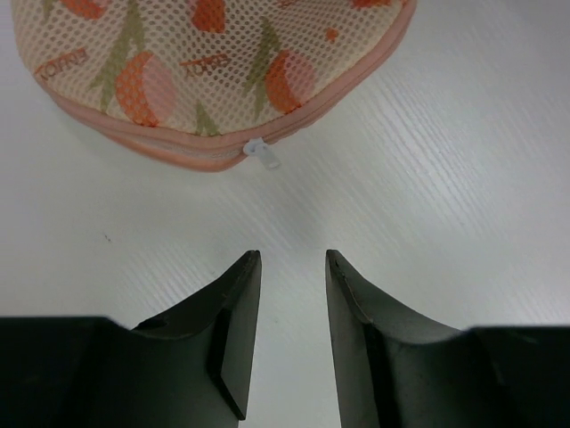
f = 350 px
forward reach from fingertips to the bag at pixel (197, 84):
5.6 cm.
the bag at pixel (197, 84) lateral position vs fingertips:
4.1 cm left.
